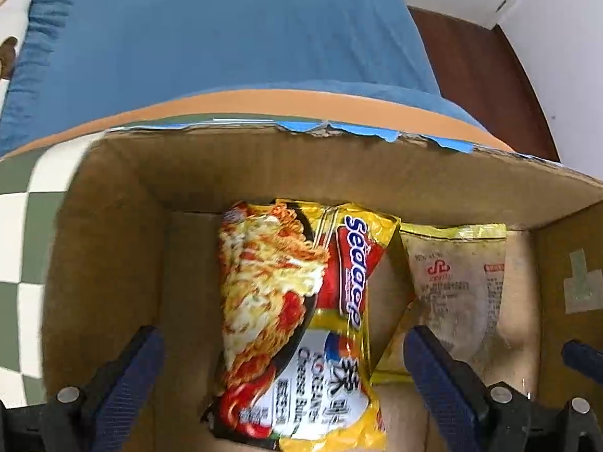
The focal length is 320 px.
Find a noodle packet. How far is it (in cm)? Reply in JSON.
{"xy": [296, 263], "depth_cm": 17.8}
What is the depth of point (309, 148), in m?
0.136
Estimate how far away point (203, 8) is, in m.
0.659
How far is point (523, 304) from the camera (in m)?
0.209
